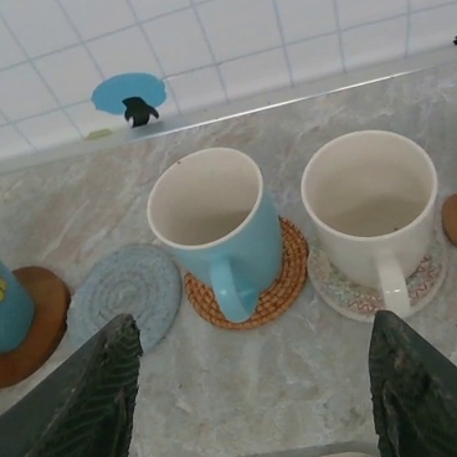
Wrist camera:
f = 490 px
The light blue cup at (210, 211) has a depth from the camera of 37 cm.
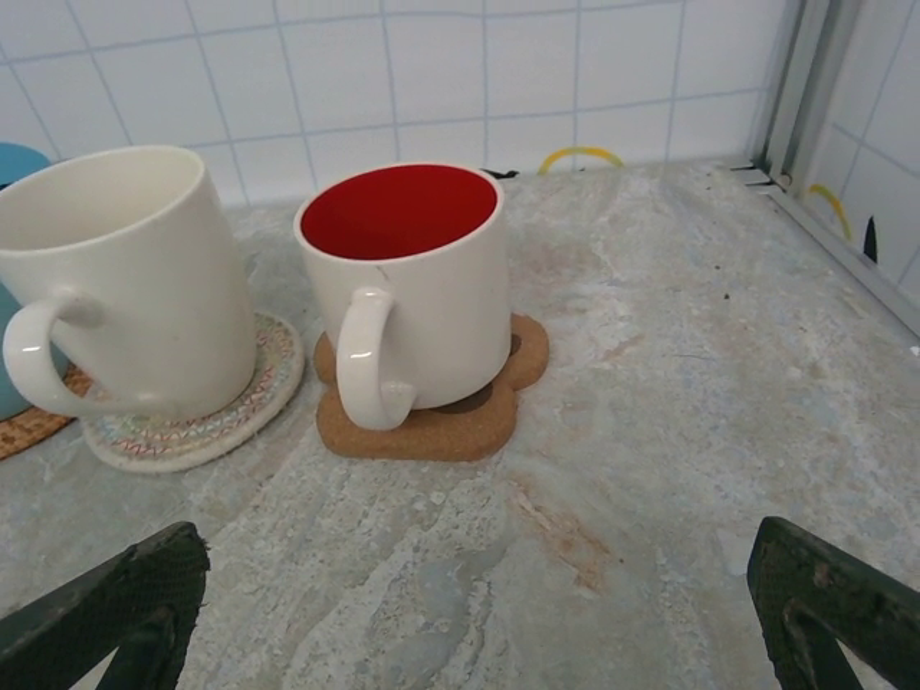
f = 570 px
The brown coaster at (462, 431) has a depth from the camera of 24 cm.
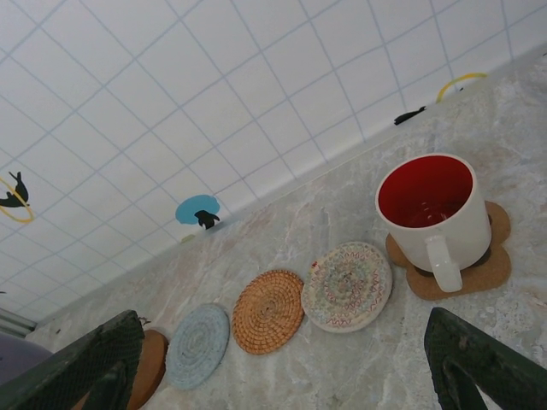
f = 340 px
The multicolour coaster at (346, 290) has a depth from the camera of 36 cm.
